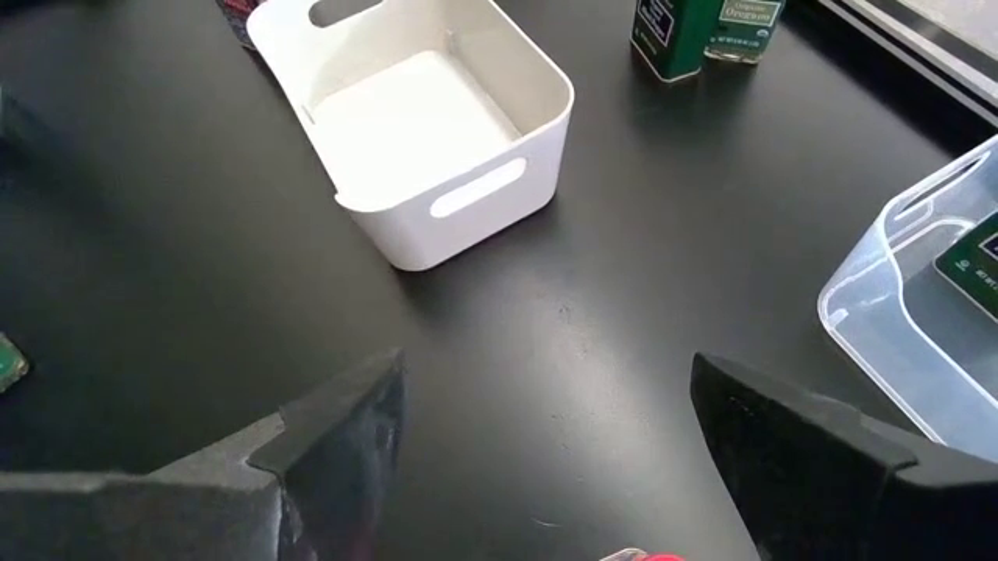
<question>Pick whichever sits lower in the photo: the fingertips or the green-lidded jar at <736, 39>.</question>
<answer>the fingertips</answer>
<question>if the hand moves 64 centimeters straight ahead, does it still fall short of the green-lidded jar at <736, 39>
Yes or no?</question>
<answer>no</answer>
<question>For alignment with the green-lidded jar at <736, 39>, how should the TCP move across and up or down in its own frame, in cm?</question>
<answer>15.6 right / 9.3 up</answer>
